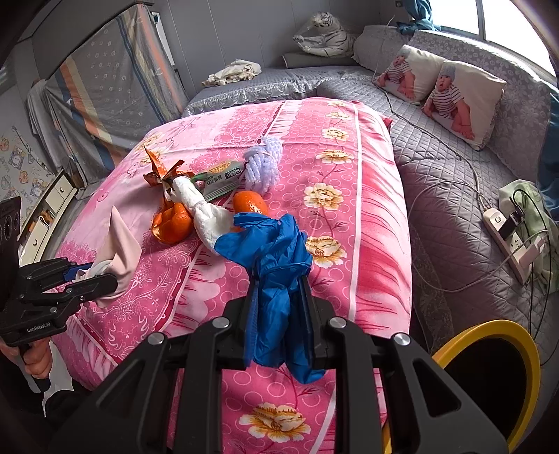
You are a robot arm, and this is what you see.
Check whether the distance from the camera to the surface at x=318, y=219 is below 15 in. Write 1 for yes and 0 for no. 1
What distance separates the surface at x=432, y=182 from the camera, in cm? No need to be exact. Looks like 44 cm.
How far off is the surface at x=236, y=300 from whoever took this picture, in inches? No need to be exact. That's 4 in.
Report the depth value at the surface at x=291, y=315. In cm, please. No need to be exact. The depth is 11 cm.
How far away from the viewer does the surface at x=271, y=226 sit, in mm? About 135 mm.
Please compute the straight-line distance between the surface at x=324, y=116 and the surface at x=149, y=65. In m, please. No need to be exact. Best guess: 1.86 m.
